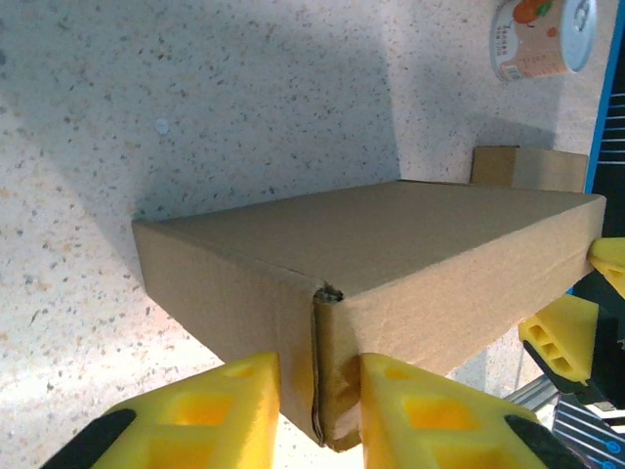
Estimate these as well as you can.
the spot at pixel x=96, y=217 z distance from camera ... 6.9 in
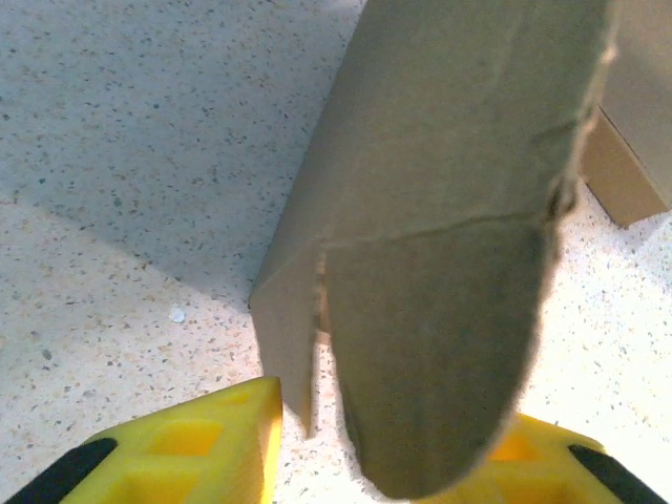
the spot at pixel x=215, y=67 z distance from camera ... 10.1 in
